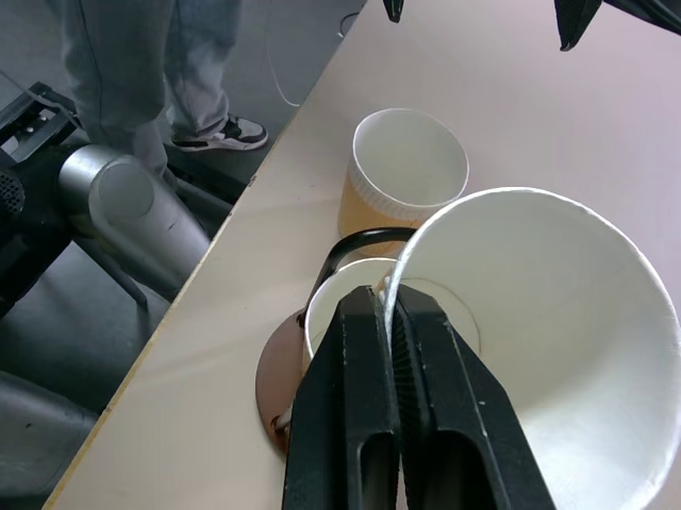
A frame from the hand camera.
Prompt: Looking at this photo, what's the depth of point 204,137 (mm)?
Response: Looks like 1200 mm.

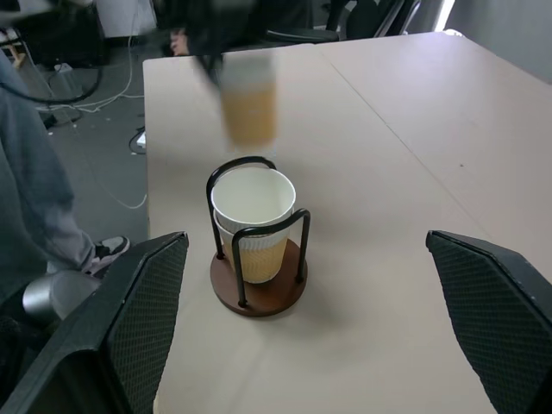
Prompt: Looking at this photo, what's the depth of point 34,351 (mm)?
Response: Looks like 376 mm.

